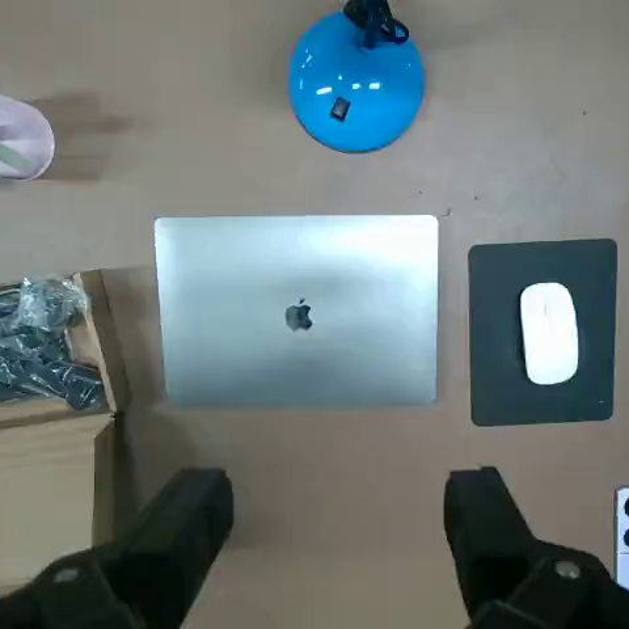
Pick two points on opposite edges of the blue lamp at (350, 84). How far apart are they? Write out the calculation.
True span ≈ 14.0 cm
Edges: (296, 118), (414, 45)
Span in the image = √((414 - 296)² + (118 - 45)²) = 139 px
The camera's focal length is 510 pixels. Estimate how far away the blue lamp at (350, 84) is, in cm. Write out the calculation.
Distance = focal length × true span / span in the image = 510 × 14.0 / 139 = 51.4 cm
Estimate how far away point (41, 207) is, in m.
0.55
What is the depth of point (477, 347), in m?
0.57
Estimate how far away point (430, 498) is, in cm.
59.7
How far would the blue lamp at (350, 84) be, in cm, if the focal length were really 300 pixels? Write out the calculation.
Distance = focal length × true span / span in the image = 300 × 14.0 / 139 = 30.2 cm
